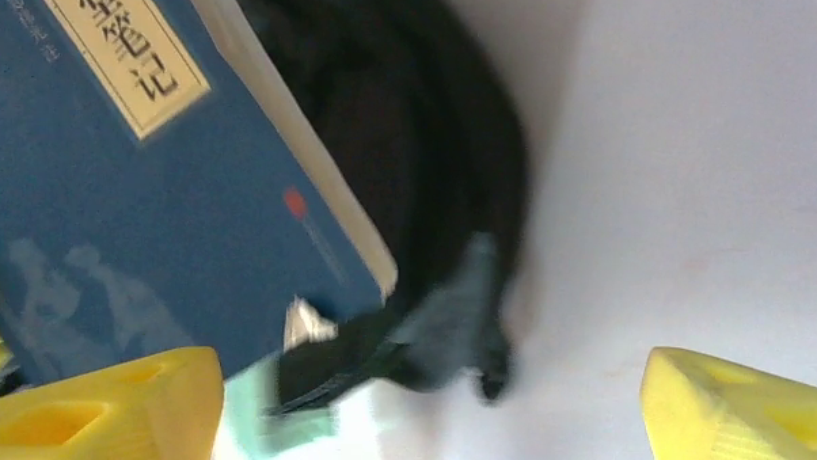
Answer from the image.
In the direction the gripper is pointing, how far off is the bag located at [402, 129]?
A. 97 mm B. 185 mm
B. 185 mm
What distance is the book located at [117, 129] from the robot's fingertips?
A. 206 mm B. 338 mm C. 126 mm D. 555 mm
C. 126 mm
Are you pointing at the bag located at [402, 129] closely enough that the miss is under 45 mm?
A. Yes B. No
A. Yes
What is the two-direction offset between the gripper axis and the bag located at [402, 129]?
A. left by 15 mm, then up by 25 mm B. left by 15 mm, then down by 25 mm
B. left by 15 mm, then down by 25 mm
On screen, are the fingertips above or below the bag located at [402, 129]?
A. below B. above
A. below
